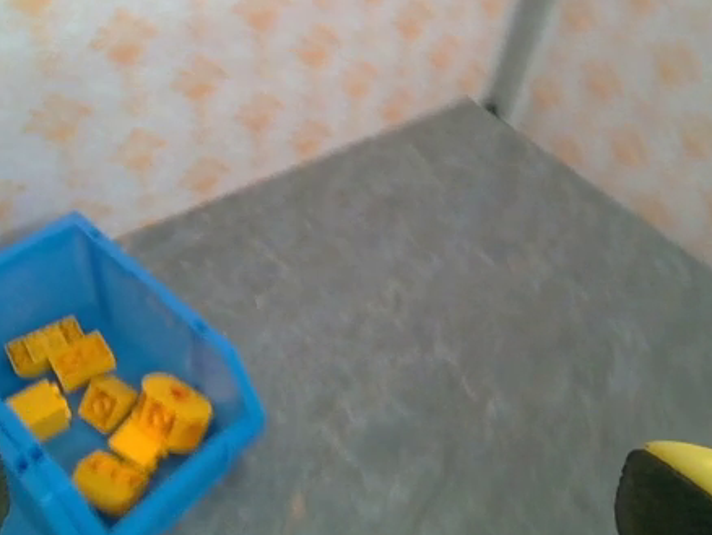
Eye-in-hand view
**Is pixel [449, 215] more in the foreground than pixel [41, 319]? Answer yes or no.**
no

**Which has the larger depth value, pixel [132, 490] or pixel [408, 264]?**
pixel [408, 264]

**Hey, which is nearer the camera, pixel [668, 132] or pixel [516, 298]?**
pixel [516, 298]

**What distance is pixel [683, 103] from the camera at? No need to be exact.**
77 centimetres

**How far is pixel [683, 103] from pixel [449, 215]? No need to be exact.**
31 centimetres

